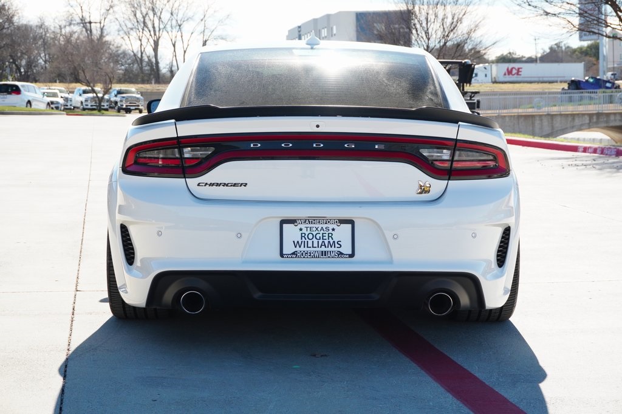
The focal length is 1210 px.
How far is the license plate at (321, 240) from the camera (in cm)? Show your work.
Edges: (279, 238), (354, 238)
Physical size ≈ 31.7 cm
Size in the image = 354 − 279 = 75 px
Depth = focal length × physical size / size in the image = 1210 × 31.7 / 75 = 511.4 cm
